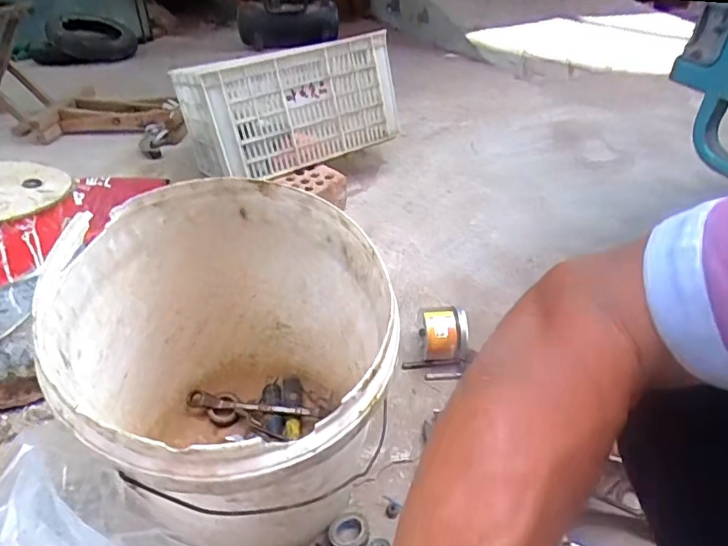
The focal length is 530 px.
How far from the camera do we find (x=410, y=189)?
1209mm

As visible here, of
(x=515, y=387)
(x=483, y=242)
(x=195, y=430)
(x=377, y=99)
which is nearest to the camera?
(x=515, y=387)

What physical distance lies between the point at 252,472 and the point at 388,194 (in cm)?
90.5

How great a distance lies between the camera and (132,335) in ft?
1.988

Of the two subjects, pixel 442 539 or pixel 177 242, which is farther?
pixel 177 242

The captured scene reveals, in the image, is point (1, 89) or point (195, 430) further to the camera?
point (1, 89)

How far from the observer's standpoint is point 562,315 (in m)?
0.250

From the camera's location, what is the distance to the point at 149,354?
654mm

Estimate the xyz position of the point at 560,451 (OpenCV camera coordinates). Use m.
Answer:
(0.080, 0.073, 0.217)

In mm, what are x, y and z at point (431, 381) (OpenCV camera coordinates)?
(103, 166, 810)

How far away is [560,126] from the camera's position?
4.972ft

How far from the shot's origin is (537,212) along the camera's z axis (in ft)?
3.860

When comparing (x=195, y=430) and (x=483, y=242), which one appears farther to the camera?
(x=483, y=242)

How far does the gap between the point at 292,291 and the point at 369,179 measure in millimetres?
649

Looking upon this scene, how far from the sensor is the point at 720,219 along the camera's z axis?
22.4 centimetres

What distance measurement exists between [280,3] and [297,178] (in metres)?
1.388

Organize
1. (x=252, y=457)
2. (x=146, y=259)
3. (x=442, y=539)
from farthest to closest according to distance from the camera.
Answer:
(x=146, y=259)
(x=252, y=457)
(x=442, y=539)

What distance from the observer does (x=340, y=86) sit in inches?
45.26

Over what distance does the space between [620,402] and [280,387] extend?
23.04 inches

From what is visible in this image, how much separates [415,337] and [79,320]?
19.90 inches

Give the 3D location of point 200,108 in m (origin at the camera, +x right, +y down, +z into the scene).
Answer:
(-0.327, -0.329, 1.057)

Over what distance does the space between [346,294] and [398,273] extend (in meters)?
0.401

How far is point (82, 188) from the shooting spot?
1.174m
